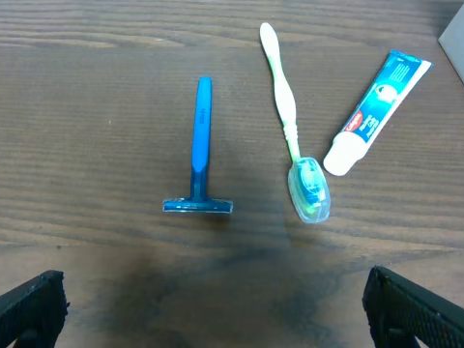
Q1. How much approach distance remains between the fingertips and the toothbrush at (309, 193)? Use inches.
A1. Roughly 3.5 inches.

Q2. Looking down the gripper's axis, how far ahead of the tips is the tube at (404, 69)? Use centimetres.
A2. 18.1 centimetres ahead.

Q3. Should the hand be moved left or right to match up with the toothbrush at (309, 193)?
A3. Right, as far as I can tell.

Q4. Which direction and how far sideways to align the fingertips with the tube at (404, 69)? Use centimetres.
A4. Estimate: 15.2 centimetres to the right.

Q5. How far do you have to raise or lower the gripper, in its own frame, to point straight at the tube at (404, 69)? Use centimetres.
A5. It's 4.0 centimetres up.

